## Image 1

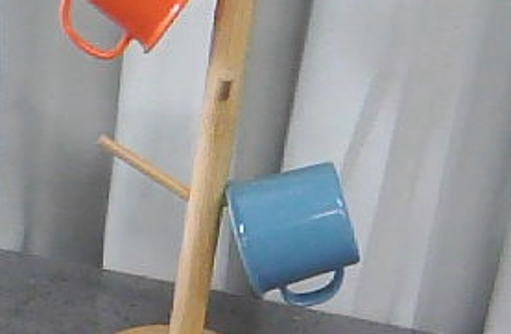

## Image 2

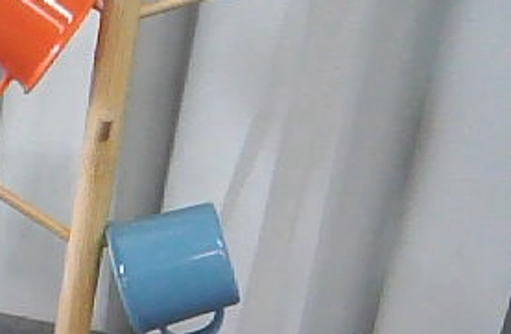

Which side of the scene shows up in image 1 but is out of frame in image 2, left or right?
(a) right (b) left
b
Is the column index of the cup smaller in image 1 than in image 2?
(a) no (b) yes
a
